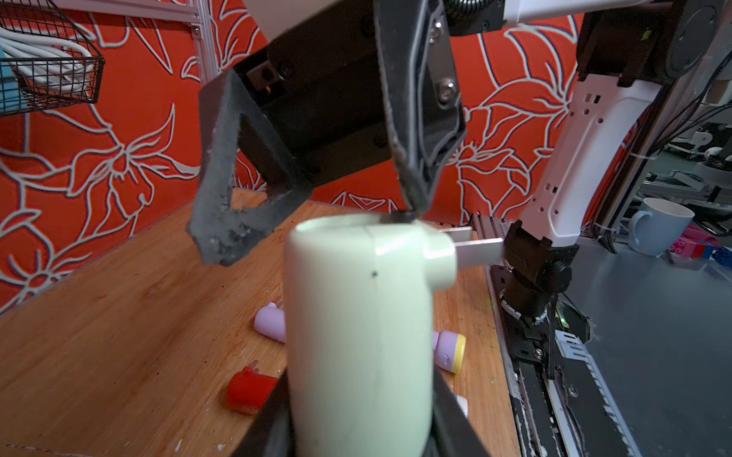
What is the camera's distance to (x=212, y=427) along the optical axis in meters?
0.316

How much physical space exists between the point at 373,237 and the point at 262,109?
10.2cm

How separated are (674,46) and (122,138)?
0.822m

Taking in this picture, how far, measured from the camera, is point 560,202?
366mm

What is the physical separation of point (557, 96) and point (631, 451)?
586mm

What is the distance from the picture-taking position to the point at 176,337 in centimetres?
40.2

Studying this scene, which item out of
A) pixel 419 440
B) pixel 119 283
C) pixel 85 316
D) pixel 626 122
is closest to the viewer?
pixel 419 440

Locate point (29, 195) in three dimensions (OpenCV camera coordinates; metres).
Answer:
(-0.523, -0.047, 0.425)

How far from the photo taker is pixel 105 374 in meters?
0.353

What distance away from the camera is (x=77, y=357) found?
36.8 cm

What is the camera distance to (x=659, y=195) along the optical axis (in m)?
0.951

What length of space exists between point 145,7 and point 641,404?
39.40 inches

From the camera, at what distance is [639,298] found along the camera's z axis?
52.8 cm

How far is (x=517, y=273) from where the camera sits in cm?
44.9

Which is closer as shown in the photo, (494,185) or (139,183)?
(139,183)

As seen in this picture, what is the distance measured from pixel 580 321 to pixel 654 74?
0.357 meters

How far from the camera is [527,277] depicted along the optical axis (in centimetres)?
42.9

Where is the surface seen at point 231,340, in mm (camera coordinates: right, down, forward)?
(-192, 149, 405)

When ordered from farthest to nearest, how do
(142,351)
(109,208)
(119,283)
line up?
1. (109,208)
2. (119,283)
3. (142,351)

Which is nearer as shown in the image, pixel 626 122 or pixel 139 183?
pixel 626 122

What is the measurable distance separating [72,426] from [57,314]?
0.194 meters

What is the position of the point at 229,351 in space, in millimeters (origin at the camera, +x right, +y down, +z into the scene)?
(-188, 157, 390)
